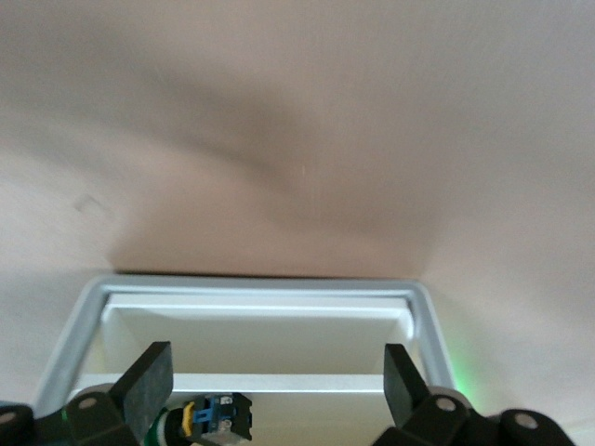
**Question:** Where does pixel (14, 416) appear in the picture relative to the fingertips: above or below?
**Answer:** below

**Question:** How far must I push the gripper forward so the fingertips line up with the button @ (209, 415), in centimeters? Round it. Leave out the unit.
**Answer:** 8

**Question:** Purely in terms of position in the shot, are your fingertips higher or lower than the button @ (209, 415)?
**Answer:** higher

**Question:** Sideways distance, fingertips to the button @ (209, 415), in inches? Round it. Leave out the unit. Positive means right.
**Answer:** -2

